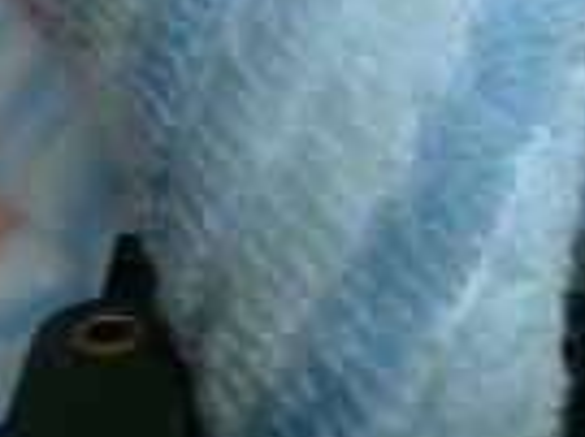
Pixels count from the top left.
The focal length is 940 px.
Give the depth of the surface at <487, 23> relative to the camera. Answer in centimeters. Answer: approx. 7.2 cm
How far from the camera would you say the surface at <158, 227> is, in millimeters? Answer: approx. 78 mm
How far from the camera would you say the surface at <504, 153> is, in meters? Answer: approx. 0.070 m
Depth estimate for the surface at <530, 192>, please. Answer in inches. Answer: approx. 2.8 in
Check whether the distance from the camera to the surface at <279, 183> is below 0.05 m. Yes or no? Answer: no
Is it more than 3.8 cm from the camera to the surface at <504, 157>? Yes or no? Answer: yes
